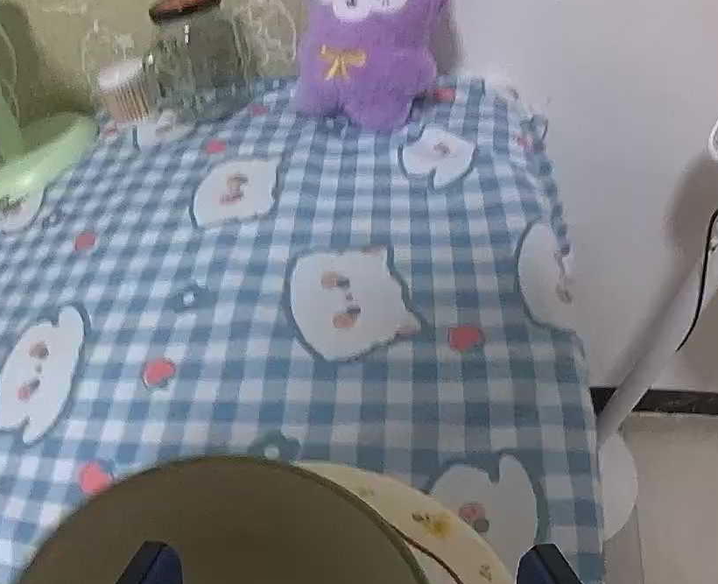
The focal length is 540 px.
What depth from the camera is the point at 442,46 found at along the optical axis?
1.848 feet

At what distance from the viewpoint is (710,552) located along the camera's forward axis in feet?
2.781

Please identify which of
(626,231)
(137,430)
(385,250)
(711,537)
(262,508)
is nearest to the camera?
(262,508)

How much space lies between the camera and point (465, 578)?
0.190 meters

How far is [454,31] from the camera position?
549 mm

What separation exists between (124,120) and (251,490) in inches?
21.54

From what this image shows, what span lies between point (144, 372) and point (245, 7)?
42.9cm

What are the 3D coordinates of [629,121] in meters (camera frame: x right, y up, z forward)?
(0.332, 0.230, 0.596)

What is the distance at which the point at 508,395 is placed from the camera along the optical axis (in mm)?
299

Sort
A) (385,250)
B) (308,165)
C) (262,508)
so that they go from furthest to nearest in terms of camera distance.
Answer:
(308,165)
(385,250)
(262,508)

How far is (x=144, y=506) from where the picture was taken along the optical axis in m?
0.144

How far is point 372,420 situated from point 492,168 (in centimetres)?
24.9

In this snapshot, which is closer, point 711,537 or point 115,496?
point 115,496

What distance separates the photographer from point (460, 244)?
1.287ft

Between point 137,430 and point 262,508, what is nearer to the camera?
point 262,508

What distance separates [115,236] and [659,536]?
1.077 meters

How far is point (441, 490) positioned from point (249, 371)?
0.137 m

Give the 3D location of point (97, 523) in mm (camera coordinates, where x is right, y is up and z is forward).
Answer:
(-80, -67, 138)

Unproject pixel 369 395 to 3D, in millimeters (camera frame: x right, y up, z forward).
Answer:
(6, -59, 306)

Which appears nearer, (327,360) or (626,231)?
(327,360)

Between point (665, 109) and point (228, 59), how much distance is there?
1.673ft

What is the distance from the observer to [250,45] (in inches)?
22.60

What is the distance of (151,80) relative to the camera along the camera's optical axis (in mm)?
559
